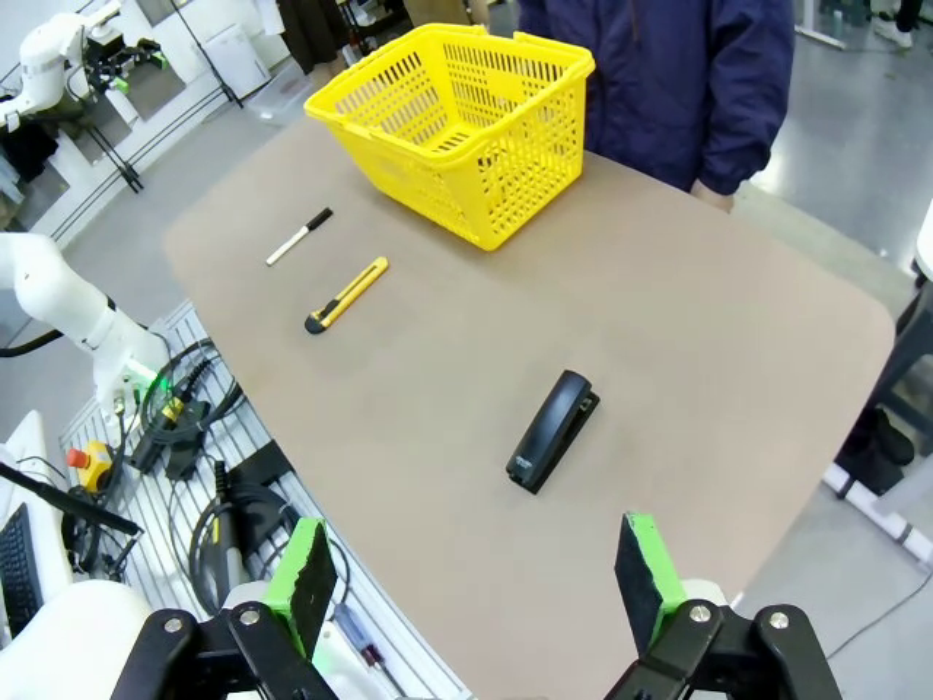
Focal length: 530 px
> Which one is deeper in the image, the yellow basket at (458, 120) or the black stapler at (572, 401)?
yellow basket
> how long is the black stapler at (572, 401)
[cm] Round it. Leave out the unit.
12
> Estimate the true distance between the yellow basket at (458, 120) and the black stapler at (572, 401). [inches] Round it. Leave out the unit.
23
